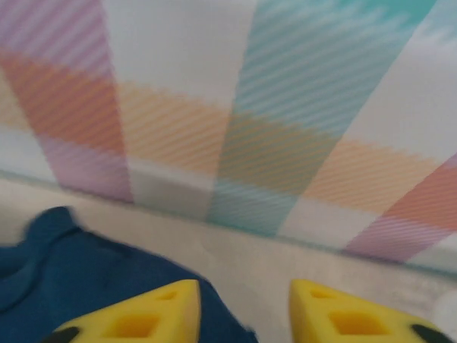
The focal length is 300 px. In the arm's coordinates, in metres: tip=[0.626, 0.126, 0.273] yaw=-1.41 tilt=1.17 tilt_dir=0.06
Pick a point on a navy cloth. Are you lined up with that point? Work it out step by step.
Navy cloth: pixel (67, 272)
Spot straight below the gripper: below the image
Offset right in the image ~ -0.112 m
Offset up in the image ~ 0.071 m
Image right, in the arm's axes = (cos(yaw), sin(yaw)) = (cos(-1.41), sin(-1.41)) = (0.160, -0.987)
Image up, in the arm's axes = (-sin(yaw), cos(yaw)) = (0.987, 0.160)
Move = offset right * image right + offset up * image up = -0.112 * (0.160, -0.987) + 0.071 * (0.987, 0.160) = (0.052, 0.122) m
New position = tip + move = (0.626, 0.126) + (0.052, 0.122) = (0.678, 0.248) m
Length of the move = sqrt(0.052**2 + 0.122**2) = 0.133 m
Lined up (within 0.02 m)? 0.133 >= 0.02, so no
